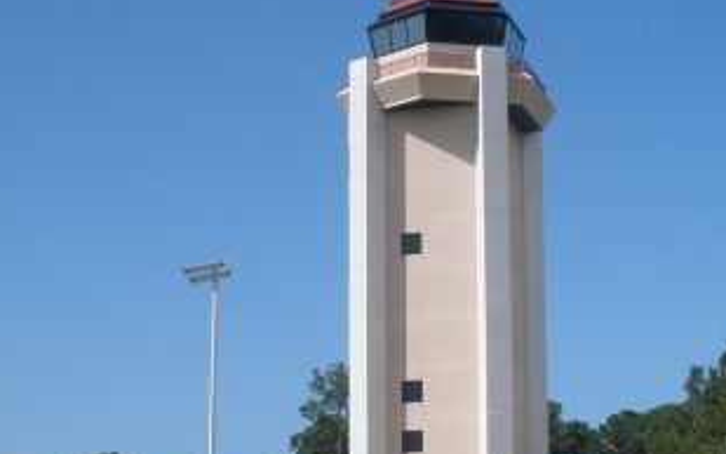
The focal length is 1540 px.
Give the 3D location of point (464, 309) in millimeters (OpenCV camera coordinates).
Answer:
(4908, 3991, 74673)

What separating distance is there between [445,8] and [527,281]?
14.5m

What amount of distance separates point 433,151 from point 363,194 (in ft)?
14.0

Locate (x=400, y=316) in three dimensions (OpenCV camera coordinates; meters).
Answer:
(1.85, 4.37, 75.50)

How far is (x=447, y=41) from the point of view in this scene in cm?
7825

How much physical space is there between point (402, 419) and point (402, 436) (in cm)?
79

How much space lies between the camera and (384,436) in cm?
7393

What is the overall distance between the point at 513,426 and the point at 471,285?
711 cm

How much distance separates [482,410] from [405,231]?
9.95 meters

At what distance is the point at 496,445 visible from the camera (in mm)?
72313

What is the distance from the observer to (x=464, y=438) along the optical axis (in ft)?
241

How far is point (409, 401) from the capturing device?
74.7 m

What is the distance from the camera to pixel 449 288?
247ft

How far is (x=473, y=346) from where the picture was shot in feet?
244

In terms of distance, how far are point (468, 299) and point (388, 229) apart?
17.9ft

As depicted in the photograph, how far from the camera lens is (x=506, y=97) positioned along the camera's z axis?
3008 inches

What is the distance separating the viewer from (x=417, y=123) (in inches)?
3061

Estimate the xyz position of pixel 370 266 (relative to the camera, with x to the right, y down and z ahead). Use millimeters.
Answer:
(356, 1936, 74881)
